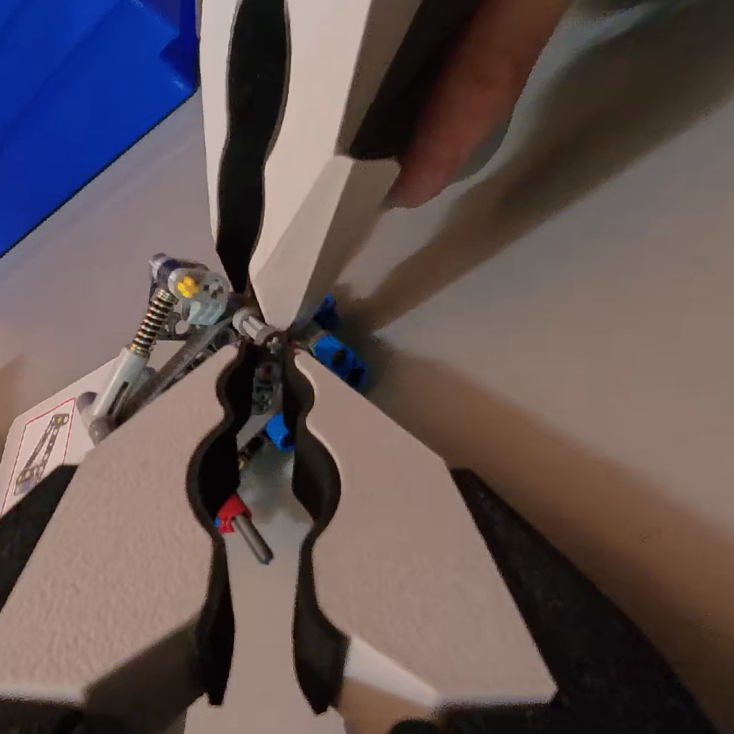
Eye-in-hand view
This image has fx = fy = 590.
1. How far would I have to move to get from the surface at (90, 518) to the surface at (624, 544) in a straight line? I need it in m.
0.099
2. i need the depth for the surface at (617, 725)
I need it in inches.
2.5
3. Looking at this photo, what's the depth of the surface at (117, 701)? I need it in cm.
5.8
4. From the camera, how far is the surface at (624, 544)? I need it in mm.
122
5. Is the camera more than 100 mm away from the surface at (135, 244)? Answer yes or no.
Yes.
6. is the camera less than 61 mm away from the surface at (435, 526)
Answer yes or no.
No.
